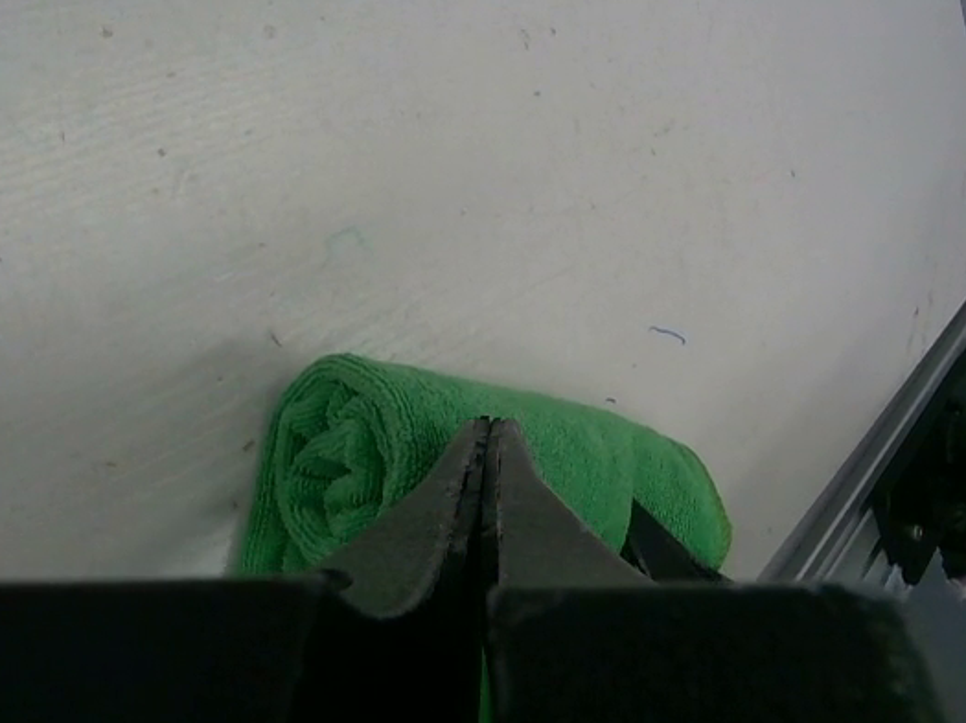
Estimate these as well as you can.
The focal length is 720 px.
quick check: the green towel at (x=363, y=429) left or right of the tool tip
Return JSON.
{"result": "left"}
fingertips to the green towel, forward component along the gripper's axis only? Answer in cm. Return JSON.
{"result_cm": 0.9}
